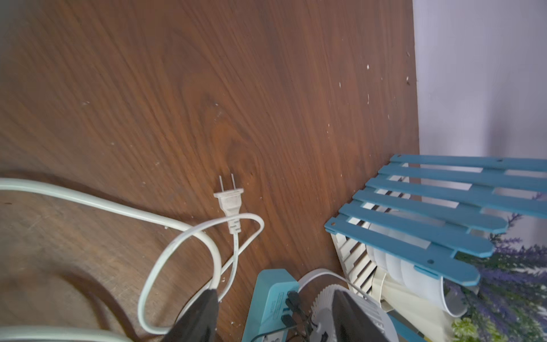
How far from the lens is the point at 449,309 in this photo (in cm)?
24.5

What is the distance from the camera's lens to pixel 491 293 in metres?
0.217

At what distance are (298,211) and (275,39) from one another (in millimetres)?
202

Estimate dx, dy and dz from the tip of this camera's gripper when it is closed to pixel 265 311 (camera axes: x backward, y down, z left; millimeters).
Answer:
(-138, 103, 10)

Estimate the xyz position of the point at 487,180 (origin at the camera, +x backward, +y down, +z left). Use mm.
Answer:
(-237, 3, -267)

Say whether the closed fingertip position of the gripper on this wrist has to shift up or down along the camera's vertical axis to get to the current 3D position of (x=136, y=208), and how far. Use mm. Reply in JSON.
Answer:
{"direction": "up", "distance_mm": 24}

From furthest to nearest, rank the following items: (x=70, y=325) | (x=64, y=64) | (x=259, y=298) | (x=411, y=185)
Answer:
(x=411, y=185) → (x=259, y=298) → (x=70, y=325) → (x=64, y=64)

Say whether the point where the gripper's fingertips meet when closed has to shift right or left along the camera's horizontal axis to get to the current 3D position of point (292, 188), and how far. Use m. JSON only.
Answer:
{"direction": "right", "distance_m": 0.026}

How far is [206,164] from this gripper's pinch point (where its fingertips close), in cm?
14.2

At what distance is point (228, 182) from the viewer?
0.214 m

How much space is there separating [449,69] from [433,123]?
98 millimetres

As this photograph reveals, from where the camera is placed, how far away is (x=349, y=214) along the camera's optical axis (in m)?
0.291

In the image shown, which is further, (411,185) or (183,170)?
(411,185)

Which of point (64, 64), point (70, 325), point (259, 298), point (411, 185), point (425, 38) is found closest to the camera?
point (64, 64)

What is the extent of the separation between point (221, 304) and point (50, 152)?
21.2cm

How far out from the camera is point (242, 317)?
0.249 meters

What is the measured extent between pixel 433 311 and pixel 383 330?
0.127 metres

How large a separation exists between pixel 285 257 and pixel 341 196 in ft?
0.421

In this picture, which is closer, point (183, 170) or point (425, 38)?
point (183, 170)

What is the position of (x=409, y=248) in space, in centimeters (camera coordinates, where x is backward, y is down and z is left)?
(-21.0, 7.3, -15.0)

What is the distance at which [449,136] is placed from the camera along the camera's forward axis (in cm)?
39.0

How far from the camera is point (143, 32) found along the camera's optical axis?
0.519 feet

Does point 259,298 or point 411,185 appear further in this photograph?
point 411,185

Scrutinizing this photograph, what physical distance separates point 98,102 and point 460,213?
0.366 meters

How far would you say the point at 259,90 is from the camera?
0.215m

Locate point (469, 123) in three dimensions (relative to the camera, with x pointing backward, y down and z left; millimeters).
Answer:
(-358, -94, -368)

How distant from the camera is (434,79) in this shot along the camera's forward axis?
1.185 ft
